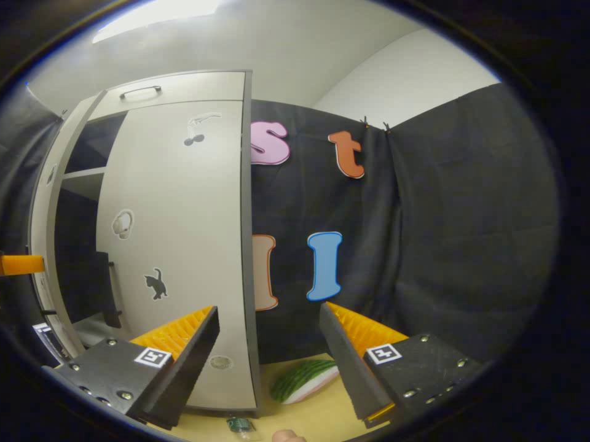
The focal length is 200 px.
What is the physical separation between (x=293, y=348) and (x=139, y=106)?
109.7cm

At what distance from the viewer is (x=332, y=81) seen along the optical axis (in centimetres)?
139.4

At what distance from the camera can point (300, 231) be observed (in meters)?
0.733

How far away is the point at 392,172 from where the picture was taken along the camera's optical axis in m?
0.881

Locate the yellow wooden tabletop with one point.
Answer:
[315, 417]

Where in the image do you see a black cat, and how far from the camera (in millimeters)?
(155, 283), 224 millimeters

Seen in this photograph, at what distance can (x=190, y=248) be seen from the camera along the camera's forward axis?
0.833ft

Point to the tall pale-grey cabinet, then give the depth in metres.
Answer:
(168, 245), 0.241 metres

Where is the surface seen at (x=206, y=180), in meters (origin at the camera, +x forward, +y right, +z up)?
(0.274, -0.135, 0.073)

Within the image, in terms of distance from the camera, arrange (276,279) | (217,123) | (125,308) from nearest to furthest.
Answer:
(125,308) → (217,123) → (276,279)

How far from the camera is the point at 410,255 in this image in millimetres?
800

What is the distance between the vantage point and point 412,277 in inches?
30.41

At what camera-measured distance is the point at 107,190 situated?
0.210 m

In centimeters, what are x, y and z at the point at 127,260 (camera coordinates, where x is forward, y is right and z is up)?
(21.2, -25.0, -6.8)

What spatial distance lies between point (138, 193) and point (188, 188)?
0.282 ft

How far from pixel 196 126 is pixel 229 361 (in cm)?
47.3

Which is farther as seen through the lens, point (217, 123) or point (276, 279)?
point (276, 279)

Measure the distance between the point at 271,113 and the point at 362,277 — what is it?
2.993 feet

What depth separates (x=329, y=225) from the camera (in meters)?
0.772

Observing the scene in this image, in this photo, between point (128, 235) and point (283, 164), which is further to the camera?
point (283, 164)
